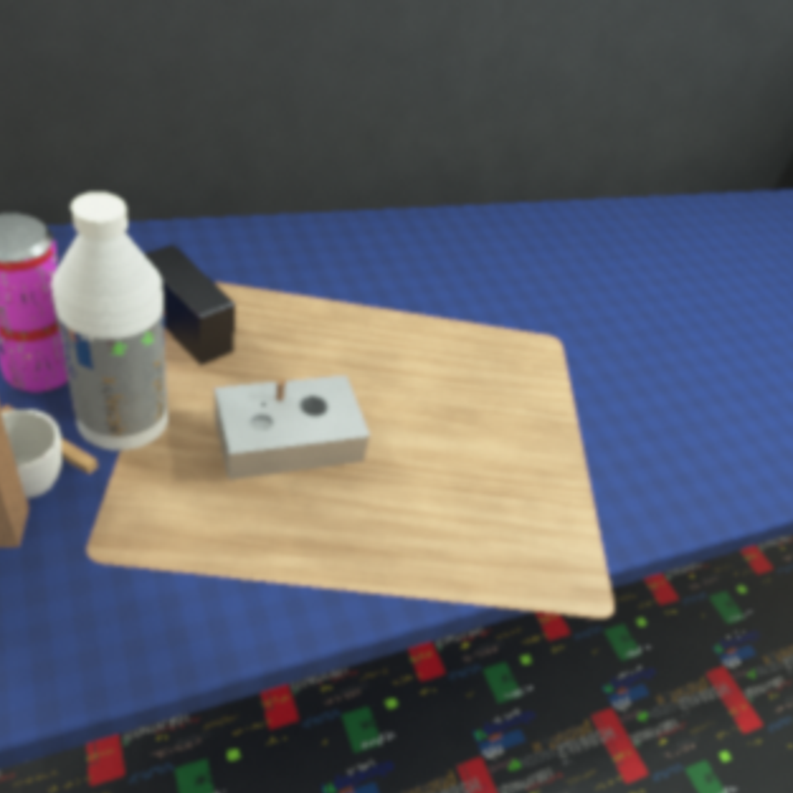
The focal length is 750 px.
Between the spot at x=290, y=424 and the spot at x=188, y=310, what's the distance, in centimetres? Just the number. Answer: 14
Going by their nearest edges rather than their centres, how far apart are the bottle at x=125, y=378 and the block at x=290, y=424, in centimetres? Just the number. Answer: 4
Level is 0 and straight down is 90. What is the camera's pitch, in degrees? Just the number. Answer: 44
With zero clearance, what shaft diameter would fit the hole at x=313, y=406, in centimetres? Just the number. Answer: 2
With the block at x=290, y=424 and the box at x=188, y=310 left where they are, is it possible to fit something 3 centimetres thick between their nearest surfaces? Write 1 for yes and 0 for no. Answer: 1
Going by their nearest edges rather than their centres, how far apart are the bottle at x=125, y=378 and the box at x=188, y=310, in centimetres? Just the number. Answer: 5
